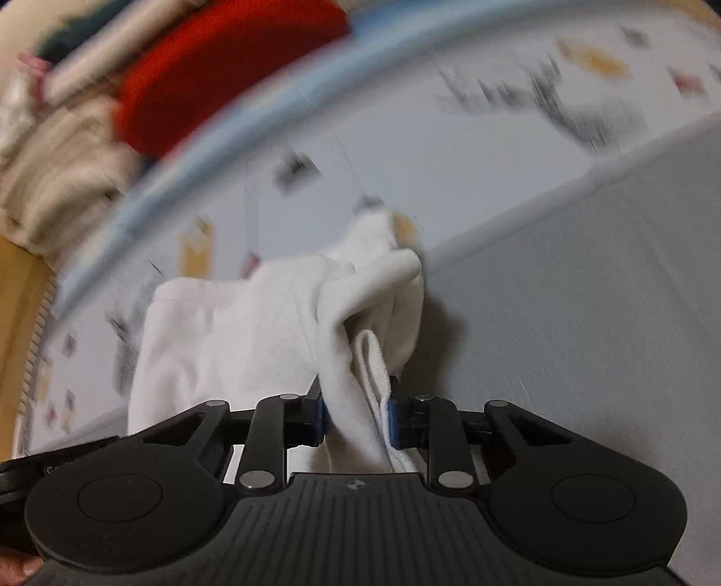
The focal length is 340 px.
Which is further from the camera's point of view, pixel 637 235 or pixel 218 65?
pixel 218 65

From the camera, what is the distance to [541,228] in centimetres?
21.7

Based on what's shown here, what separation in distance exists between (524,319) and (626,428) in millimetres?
96

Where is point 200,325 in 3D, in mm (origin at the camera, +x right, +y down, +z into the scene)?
(-103, 15, 205)

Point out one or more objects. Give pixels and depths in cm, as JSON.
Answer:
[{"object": "mat", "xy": [450, 180], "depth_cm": 27.8}, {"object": "white garment", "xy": [216, 342], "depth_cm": 19.4}]

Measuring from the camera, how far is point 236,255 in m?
0.364

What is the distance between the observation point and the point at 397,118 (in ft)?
1.188

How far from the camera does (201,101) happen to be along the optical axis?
59.8 cm

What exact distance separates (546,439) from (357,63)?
612 millimetres

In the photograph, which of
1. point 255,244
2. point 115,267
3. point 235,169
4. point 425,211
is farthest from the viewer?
point 115,267

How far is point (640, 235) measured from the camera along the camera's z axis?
176mm

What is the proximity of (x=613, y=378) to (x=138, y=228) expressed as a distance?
2.554 feet

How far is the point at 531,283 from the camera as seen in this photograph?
20.4cm

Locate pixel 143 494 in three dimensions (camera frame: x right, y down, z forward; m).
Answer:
(-0.040, 0.035, 0.045)

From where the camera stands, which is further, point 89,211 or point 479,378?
point 89,211

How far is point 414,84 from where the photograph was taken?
15.37 inches

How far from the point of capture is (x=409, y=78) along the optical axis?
1.327 ft

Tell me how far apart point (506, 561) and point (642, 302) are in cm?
20.6
